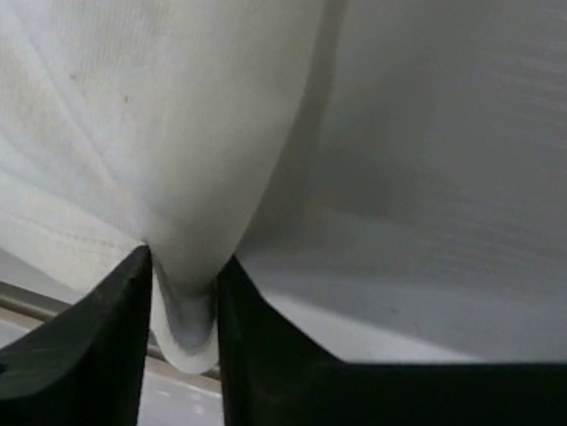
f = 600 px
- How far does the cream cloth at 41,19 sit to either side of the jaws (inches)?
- 1.0 in to the left, approximately.
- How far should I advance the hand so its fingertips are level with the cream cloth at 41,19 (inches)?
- Looks like 0.5 in.
